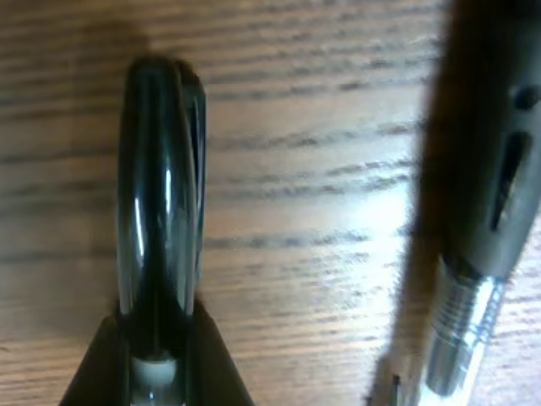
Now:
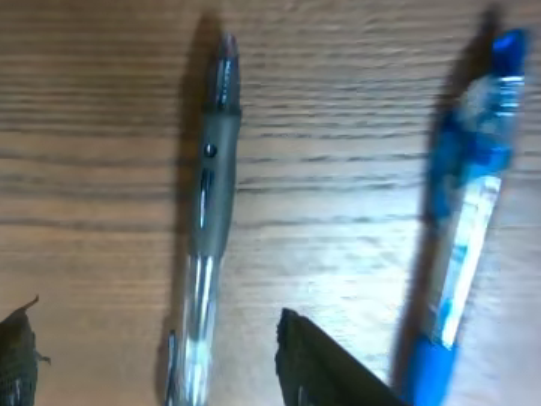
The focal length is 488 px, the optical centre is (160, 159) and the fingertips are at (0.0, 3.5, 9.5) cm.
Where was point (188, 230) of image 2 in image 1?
[452, 231]
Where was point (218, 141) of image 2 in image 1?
out of view
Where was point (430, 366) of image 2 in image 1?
out of view
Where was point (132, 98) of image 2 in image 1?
[358, 20]
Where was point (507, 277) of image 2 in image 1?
out of view
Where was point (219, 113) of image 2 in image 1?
out of view
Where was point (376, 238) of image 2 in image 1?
out of view
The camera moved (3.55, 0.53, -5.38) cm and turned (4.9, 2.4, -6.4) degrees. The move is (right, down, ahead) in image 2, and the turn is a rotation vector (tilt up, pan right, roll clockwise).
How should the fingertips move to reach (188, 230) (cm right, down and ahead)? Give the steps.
In image 1: (452, 231)
Lens distortion: small
Corrected for the turn = (452, 231) rotated by (-4.9, -2.4, 6.4) degrees = (418, 303)
Shift in x = 418 - 188 = 230 px
Pixels from centre = 418 - 160 = 258 px
Depth = (focal length · move right - pixels from centre · move ahead) / shift = (488 · 3.55 - 258 · (-5.38)) / 230 = (1732.4 - (-1388.04)) / 230 = 3120.44 / 230 = 13.6 cm
Right of the camera = (x - centre x) · depth / focal length = (188 - 160) · 13.6 / 488 = 0.8 cm
Down from the camera = (y - centre y) · depth / focal length = (230 - 159) · 13.6 / 488 = 2.0 cm
Offset = (right, down, depth) - fingertips = (0.8, 2.0, 13.6) - (0.0, 3.5, 9.5) = (0.8, -1.5, 4.1) cm
Between the fingers? no
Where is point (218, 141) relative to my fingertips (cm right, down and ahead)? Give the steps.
In image 1: out of view, so can't triangulate
Depth ≈ 12.6 cm
Right of the camera = (x - centre x) · depth / focal length = (218 - 160) · 12.6 / 488 = 1.5 cm
Down from the camera = (y - centre y) · depth / focal length = (141 - 159) · 12.6 / 488 = -0.5 cm
Offset = (right, down, depth) - fingertips = (1.5, -0.5, 12.6) - (0.0, 3.5, 9.5) = (1.5, -4.0, 3.1) cm
Between the fingers? no
